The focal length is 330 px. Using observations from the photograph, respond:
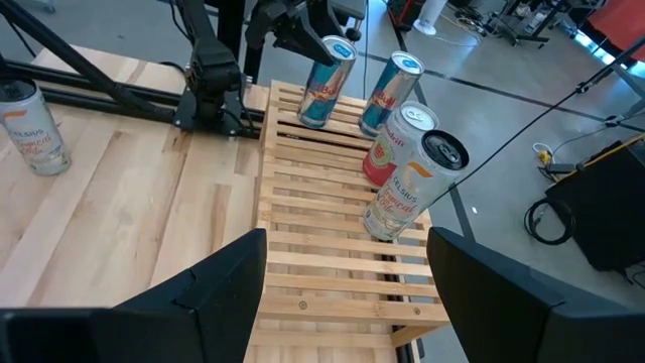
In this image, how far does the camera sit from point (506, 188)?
2257 mm

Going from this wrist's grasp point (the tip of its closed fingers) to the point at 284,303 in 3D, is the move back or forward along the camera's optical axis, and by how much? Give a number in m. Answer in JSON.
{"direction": "forward", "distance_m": 0.243}

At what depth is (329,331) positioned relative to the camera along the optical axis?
1.668ft

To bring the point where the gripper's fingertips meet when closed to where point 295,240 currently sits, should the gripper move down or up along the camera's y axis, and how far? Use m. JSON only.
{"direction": "down", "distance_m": 0.052}

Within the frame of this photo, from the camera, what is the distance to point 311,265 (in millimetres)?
387

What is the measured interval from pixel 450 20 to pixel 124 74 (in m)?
4.131

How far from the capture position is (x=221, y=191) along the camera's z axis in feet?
1.991

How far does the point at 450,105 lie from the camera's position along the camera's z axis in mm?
2681

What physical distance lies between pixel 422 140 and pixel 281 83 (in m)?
0.323

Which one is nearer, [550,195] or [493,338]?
[493,338]

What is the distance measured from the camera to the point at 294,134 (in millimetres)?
511

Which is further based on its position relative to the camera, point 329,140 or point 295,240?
point 329,140

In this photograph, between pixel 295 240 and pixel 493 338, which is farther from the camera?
pixel 295 240

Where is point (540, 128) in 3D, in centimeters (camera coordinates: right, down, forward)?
(199.9, -49.0, 292.0)

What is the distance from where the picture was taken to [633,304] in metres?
1.957

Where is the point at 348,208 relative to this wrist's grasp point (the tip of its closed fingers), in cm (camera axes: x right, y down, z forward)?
(2.9, 1.6, 34.3)

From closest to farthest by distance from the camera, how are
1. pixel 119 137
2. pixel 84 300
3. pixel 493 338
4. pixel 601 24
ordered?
1. pixel 493 338
2. pixel 84 300
3. pixel 119 137
4. pixel 601 24

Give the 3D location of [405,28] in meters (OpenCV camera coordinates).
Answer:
(0.884, -1.574, 3.320)

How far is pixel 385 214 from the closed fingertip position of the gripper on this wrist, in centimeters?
29.9

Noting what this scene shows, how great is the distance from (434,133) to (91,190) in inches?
21.25

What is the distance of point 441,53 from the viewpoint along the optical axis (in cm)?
323.7

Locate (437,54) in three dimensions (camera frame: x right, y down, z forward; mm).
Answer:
(1166, -1255, 3189)

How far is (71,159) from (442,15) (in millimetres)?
4341

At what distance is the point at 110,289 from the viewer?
460mm

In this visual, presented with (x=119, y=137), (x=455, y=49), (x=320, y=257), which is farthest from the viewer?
(x=455, y=49)

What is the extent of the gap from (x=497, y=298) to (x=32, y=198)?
2.128ft

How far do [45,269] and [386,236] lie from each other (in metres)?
0.473
